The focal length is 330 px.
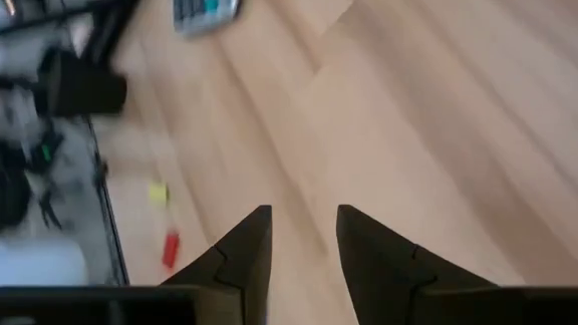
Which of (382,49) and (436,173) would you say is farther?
(382,49)

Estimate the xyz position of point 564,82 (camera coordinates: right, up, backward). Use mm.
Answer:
(153, 44, -184)

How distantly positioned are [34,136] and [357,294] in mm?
884

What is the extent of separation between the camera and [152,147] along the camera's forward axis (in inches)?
18.01

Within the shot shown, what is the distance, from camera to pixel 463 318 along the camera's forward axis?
49 mm

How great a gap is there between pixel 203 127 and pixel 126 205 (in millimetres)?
215

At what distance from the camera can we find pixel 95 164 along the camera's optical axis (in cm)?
56.8

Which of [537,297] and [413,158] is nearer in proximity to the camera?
[537,297]

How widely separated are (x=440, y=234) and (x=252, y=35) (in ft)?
0.85

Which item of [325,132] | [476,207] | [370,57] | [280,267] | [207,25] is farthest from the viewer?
[207,25]

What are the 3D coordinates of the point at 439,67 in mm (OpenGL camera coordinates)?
(103, 65, -225)

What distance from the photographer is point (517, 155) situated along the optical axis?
0.20 meters

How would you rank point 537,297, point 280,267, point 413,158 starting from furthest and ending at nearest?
1. point 280,267
2. point 413,158
3. point 537,297

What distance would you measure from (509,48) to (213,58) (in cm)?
29.2

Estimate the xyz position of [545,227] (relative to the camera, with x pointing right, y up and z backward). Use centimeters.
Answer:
(14.3, -3.6, -18.5)

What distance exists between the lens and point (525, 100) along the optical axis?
0.19 metres

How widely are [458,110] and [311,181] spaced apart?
0.409 feet

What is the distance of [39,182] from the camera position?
0.72m

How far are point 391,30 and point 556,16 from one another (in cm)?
9.6

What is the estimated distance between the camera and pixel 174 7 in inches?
16.09

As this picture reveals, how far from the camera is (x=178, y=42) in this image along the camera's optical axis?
430mm

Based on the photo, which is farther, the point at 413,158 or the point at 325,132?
the point at 325,132

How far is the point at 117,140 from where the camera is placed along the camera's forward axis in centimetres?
52.9
